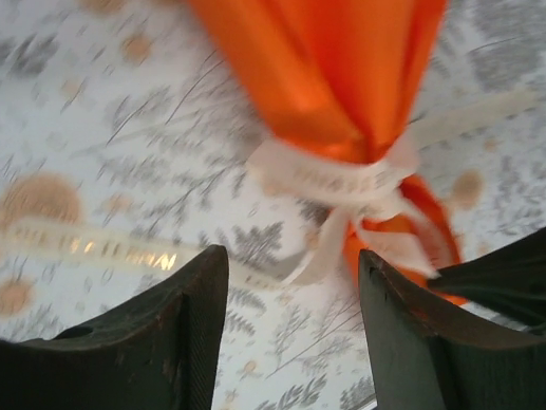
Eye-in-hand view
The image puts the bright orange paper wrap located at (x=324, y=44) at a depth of 27.0 centimeters.
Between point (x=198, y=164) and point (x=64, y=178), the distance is 8.5 centimeters.
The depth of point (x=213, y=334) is 13.0 centimeters.
